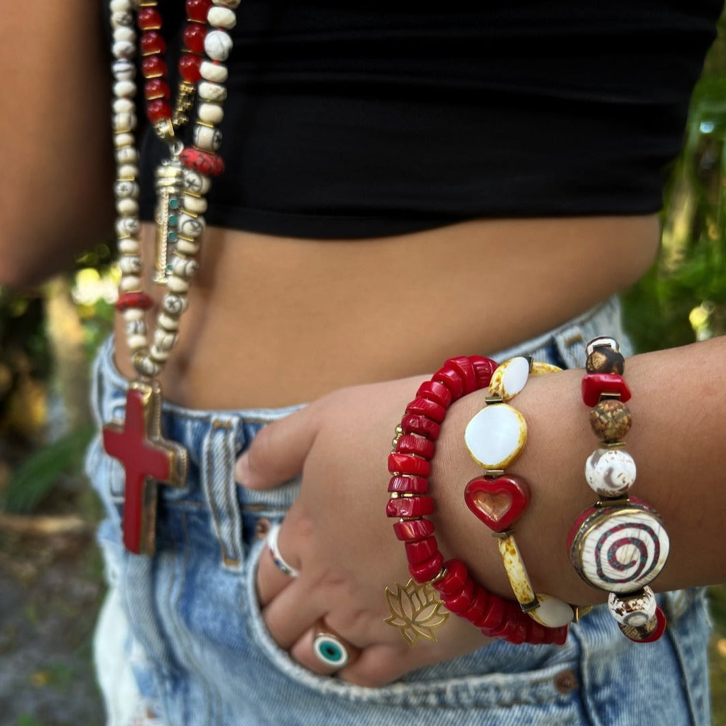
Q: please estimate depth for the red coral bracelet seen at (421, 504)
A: Around 0.261 m.
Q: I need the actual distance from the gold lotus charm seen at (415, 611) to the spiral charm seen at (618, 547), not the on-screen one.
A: Around 0.063 m.
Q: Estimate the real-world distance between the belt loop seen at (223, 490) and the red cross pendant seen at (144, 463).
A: Around 0.027 m.
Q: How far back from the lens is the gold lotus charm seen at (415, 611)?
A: Around 0.270 m.
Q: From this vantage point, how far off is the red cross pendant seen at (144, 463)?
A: Around 0.325 m.
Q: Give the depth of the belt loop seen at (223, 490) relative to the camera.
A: Around 0.320 m.
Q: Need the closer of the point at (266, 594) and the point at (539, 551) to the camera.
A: The point at (539, 551).
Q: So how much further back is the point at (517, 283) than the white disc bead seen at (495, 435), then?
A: Around 0.055 m.
